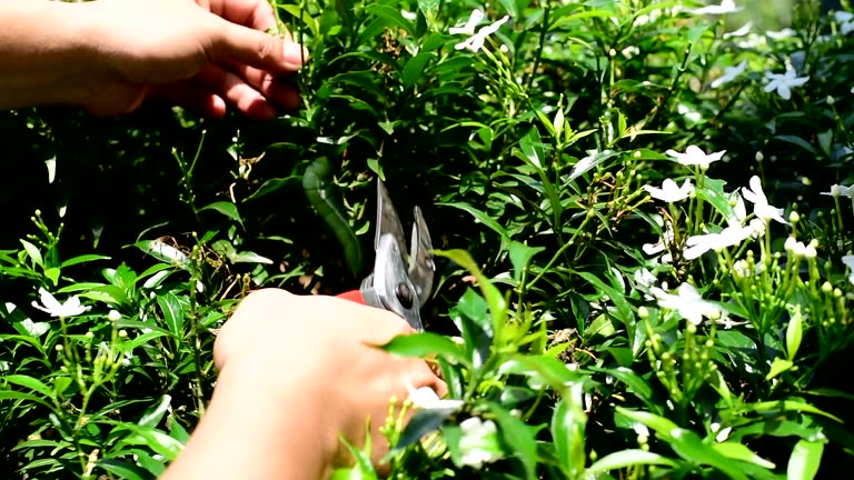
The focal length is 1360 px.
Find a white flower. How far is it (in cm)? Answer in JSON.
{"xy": [687, 303], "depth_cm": 76.4}
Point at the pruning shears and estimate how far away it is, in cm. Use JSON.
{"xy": [397, 265], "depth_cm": 82.3}
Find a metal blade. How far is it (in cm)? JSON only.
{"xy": [421, 258], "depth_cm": 84.4}
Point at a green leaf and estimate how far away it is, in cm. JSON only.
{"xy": [782, 408], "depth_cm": 71.9}
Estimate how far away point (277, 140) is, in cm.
100.2
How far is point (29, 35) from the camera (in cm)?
93.4
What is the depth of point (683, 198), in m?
0.846
